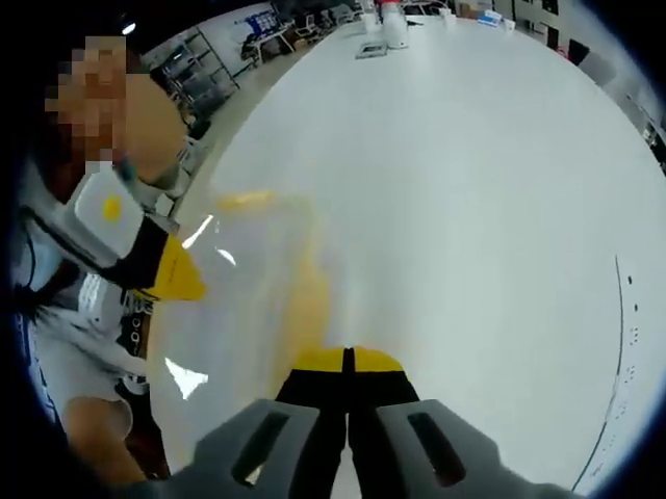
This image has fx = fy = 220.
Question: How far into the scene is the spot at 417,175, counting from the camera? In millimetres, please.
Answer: 193 mm

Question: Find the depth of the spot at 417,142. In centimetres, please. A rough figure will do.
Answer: 21 cm

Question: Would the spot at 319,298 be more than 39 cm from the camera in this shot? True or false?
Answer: False

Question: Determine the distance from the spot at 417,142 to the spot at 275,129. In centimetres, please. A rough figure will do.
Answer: 23 cm

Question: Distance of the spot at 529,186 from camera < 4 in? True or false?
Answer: False

